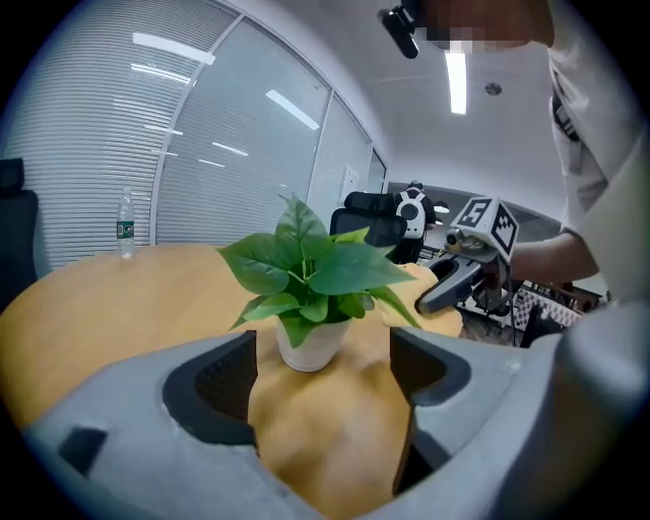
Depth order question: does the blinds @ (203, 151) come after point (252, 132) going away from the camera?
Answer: nope
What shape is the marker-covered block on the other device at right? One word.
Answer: Cube
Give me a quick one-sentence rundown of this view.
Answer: A gripper's open jaws face a leafy green plant in a white pot on a wooden table, with a water bottle, office chairs, blinds and a person holding another gripper around it.
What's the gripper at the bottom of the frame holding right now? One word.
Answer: Nothing
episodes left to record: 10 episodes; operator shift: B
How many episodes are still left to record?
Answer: There are 10 episodes left to record.
